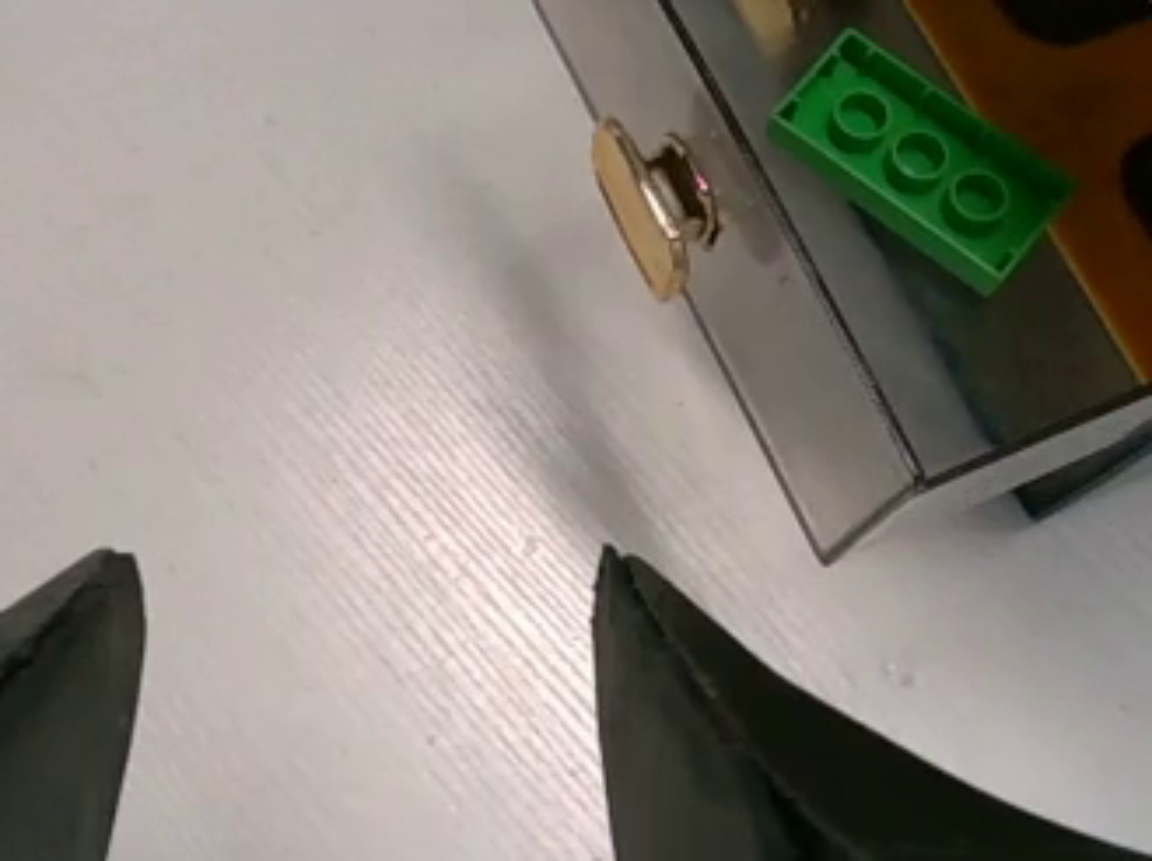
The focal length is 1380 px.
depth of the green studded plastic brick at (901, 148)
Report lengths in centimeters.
31.7 centimeters.

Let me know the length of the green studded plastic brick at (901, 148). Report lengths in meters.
0.065 meters.

